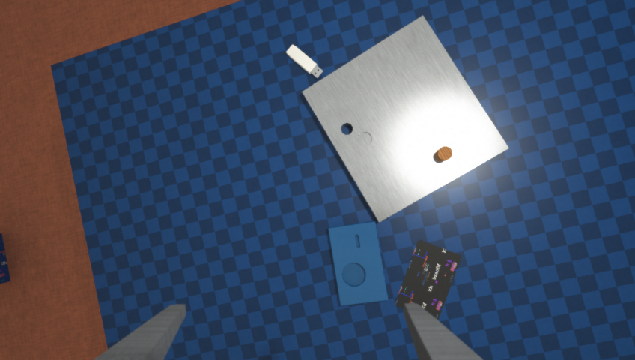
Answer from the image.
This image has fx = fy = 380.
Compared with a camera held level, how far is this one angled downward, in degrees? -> 81
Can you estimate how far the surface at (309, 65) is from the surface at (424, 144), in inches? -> 7
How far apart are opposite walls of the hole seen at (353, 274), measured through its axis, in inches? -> 1
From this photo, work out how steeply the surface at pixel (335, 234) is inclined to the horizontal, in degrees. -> 0
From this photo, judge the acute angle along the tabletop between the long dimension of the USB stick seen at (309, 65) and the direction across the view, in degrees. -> 41
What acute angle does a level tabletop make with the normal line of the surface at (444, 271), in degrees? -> 90
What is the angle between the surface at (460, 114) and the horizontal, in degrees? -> 0
